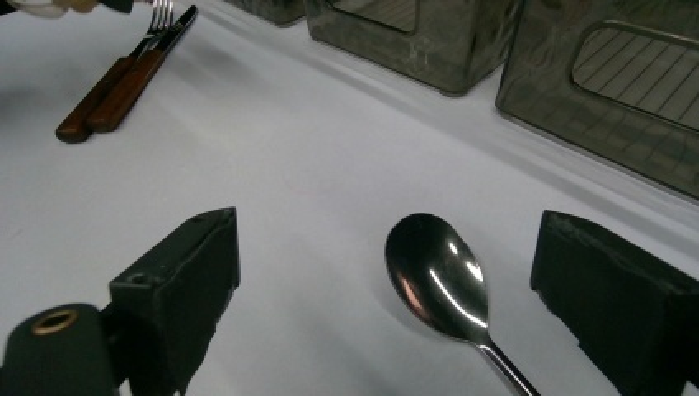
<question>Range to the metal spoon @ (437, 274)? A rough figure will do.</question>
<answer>135 mm</answer>
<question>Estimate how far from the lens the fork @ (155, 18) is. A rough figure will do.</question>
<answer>348 mm</answer>
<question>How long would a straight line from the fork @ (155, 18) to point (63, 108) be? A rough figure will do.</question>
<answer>135 mm</answer>
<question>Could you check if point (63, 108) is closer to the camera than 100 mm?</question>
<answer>no</answer>
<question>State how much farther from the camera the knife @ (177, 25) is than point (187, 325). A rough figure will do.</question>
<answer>271 mm</answer>
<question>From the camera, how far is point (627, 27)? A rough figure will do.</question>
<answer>141 mm</answer>
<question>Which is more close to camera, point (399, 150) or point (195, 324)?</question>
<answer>point (195, 324)</answer>
